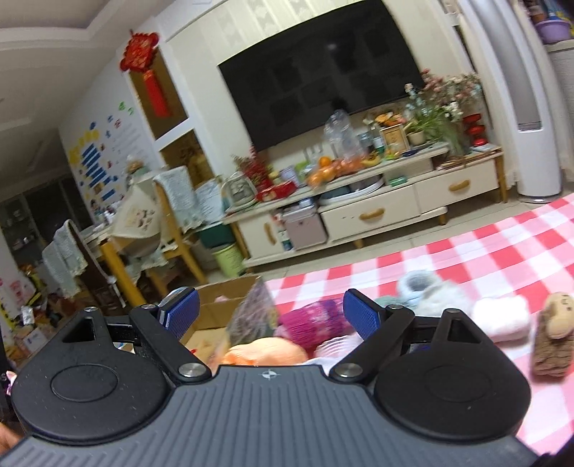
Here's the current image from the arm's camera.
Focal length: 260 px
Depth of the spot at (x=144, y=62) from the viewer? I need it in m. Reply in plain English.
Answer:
Roughly 1.6 m from the viewpoint.
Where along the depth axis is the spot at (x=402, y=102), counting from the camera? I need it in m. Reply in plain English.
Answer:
1.2 m from the camera.
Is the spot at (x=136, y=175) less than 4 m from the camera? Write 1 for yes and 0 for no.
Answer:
1
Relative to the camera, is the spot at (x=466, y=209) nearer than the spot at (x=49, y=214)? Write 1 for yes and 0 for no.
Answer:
1
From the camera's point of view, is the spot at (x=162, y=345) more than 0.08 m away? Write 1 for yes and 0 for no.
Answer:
0
